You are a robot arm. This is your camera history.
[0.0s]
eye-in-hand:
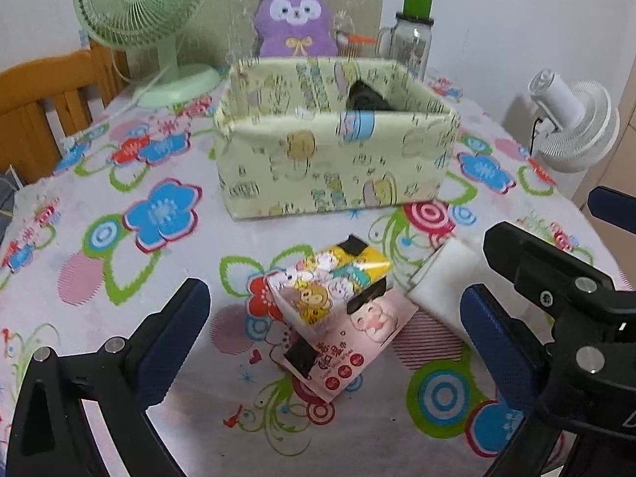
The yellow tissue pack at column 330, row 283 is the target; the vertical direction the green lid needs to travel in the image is down.
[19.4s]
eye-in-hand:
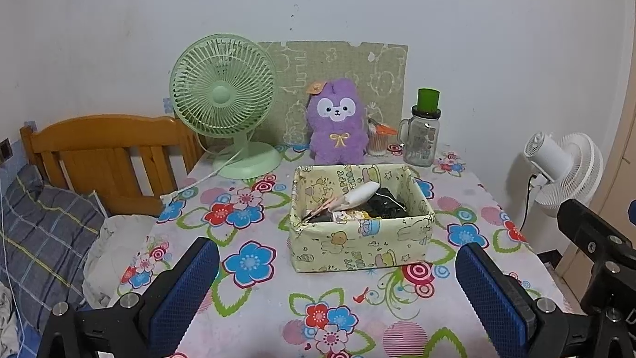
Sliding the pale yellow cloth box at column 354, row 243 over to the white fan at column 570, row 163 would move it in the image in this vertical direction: up.
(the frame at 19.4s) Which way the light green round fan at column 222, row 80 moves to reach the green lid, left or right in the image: right.
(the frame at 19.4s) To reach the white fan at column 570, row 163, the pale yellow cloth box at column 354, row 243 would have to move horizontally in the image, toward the right.
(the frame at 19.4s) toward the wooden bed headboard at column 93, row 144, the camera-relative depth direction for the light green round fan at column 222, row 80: farther
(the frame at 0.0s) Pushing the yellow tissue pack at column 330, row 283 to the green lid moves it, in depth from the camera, farther
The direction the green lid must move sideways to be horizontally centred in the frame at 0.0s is left.
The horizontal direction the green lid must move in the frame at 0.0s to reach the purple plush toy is left.
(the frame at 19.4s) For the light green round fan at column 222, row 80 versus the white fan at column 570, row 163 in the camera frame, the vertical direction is up.
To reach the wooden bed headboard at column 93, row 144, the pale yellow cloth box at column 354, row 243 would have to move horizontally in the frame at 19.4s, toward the left.
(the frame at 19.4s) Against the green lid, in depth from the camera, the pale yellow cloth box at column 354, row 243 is closer.
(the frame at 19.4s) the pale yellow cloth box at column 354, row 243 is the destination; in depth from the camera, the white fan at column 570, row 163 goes closer
